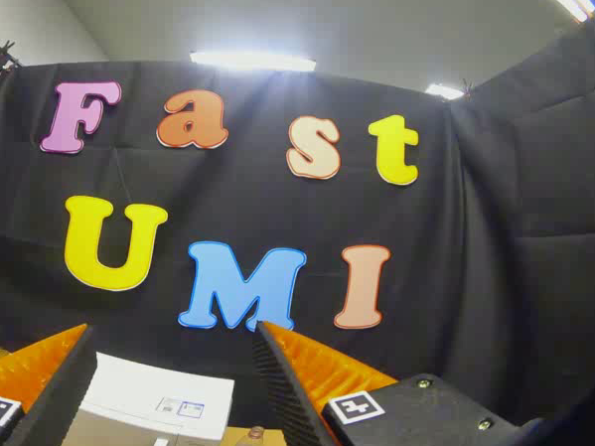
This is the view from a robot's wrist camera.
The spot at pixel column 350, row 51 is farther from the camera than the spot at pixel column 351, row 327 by 152.0 centimeters.
